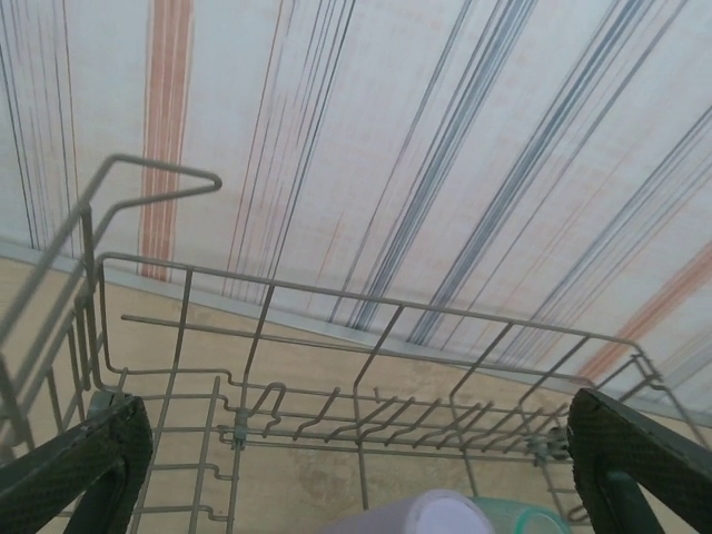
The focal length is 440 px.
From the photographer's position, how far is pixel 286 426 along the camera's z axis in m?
0.426

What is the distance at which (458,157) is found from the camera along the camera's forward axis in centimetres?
43.0

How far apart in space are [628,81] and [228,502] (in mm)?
501

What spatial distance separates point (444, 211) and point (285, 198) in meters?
0.172

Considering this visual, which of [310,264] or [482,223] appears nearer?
[482,223]

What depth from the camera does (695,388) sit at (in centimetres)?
64.6

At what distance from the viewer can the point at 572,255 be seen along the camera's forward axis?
0.502 meters

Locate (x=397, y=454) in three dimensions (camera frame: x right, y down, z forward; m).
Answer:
(0.047, 0.194, 0.440)

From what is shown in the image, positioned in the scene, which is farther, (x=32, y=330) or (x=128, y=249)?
(x=128, y=249)

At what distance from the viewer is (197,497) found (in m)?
0.350

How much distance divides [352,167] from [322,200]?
0.051 meters

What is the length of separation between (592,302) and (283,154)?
0.421m

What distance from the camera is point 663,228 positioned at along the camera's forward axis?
474 millimetres

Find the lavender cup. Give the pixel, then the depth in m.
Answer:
(417,514), 0.222 m

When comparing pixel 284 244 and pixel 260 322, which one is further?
pixel 284 244

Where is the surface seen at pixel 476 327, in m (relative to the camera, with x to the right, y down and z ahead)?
(0.167, 0.085, 0.578)

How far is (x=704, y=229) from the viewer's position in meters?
0.474

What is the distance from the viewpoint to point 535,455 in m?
0.471
